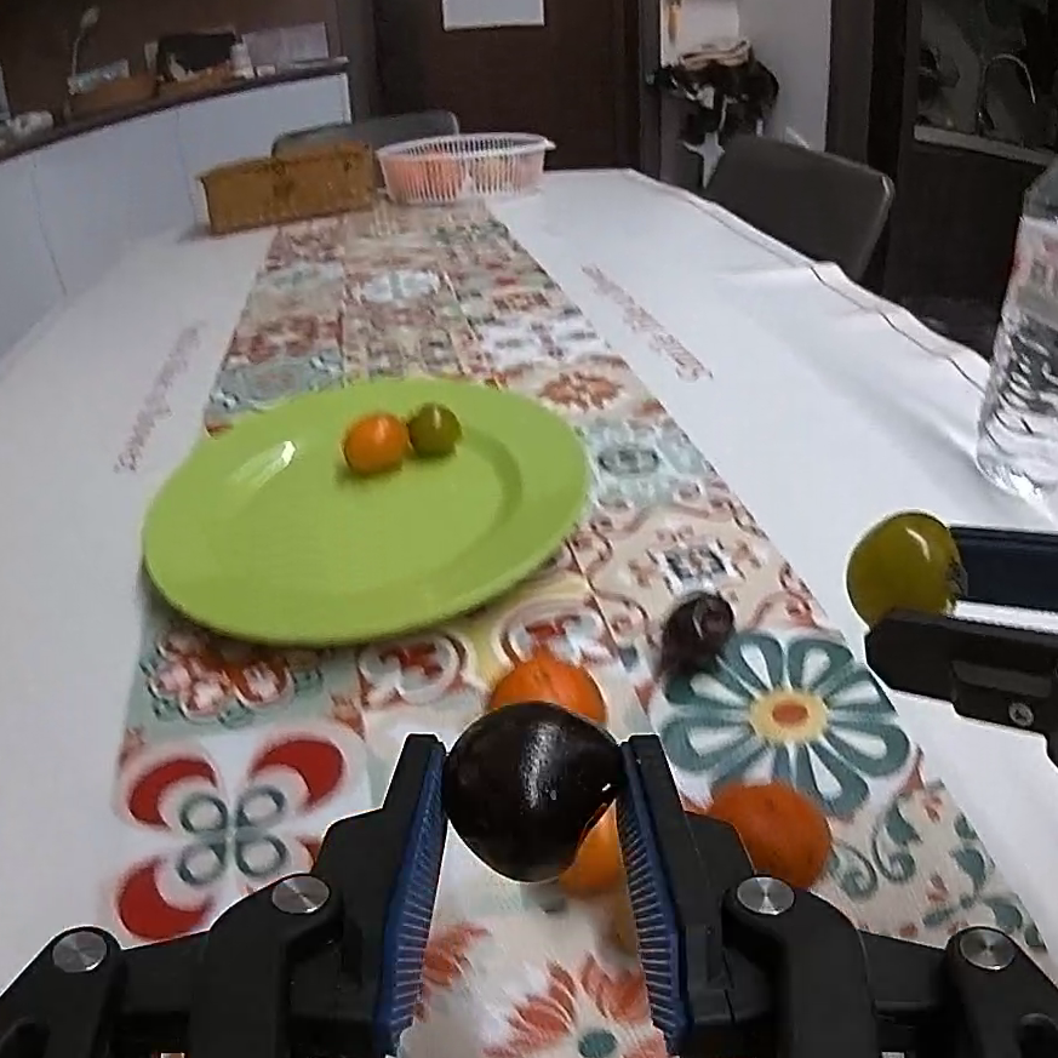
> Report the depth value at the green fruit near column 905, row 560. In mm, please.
143 mm
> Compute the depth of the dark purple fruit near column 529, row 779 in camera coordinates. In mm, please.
108 mm
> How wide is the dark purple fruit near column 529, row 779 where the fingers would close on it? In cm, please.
2.5 cm
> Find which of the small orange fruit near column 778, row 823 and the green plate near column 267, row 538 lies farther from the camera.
The green plate
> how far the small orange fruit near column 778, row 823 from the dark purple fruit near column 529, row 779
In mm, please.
111 mm
